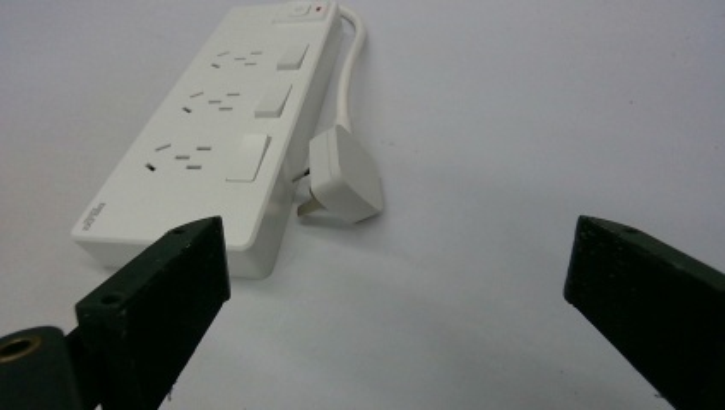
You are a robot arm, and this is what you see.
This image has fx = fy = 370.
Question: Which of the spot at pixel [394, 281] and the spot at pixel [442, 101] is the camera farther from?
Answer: The spot at pixel [442, 101].

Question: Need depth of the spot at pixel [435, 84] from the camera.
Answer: About 234 millimeters.

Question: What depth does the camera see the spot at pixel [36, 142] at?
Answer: About 245 millimeters from the camera.

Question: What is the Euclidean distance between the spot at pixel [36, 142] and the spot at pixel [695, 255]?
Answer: Estimated: 366 millimeters.

